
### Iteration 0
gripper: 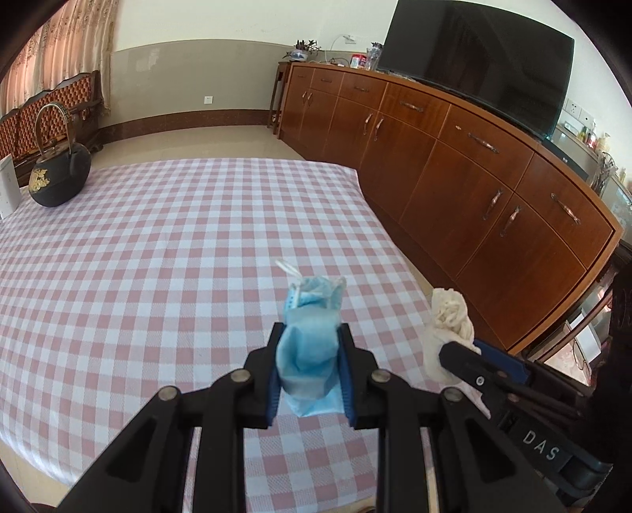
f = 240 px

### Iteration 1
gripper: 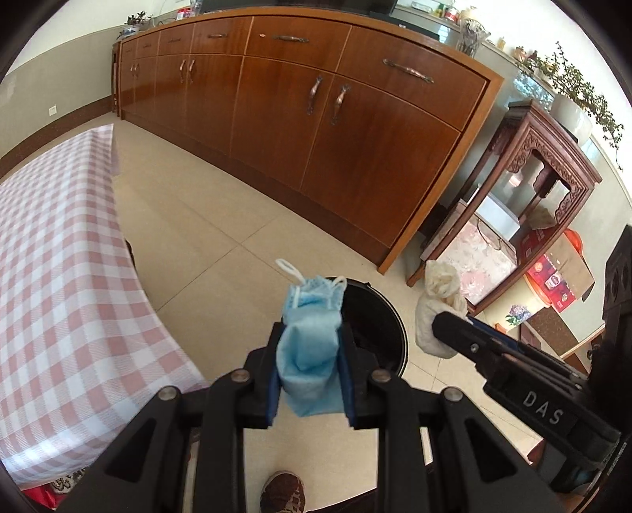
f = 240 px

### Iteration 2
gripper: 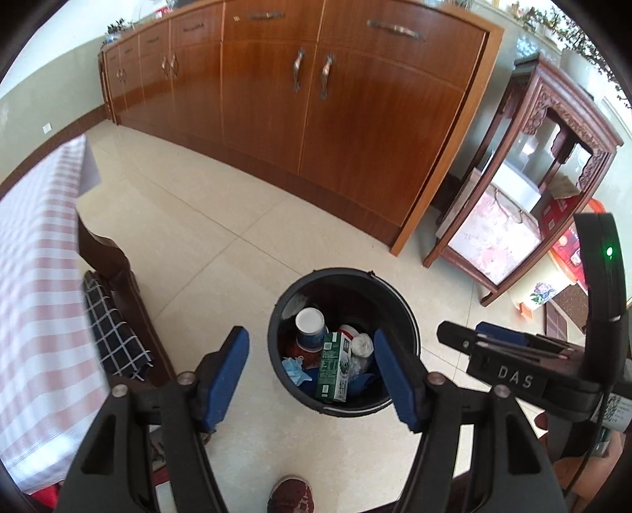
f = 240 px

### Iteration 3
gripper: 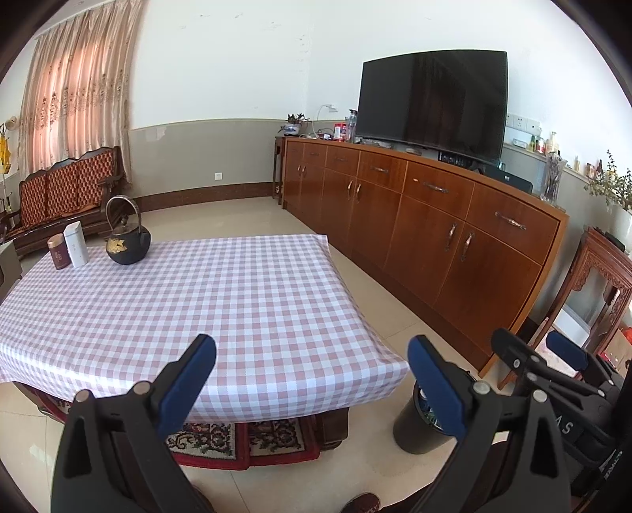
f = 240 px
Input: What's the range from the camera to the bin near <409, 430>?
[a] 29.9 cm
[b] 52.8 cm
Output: b
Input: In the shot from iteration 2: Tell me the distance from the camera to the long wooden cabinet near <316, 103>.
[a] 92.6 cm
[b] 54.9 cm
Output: b
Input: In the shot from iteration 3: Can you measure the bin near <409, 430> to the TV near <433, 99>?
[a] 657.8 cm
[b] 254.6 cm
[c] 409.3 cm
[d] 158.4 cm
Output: d
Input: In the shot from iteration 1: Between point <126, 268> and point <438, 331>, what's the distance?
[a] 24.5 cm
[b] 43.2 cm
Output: a
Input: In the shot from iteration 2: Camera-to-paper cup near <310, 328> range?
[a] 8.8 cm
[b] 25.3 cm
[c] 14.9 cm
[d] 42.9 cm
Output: d
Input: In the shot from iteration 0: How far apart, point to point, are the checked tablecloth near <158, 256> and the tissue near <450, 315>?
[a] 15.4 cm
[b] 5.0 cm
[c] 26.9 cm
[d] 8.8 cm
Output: c
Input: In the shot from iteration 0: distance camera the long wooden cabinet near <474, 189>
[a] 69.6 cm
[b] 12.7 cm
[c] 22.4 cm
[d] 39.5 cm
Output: a
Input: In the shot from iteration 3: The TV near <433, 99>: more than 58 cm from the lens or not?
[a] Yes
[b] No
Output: a
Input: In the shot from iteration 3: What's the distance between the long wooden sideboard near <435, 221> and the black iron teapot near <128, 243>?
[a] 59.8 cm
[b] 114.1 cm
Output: b
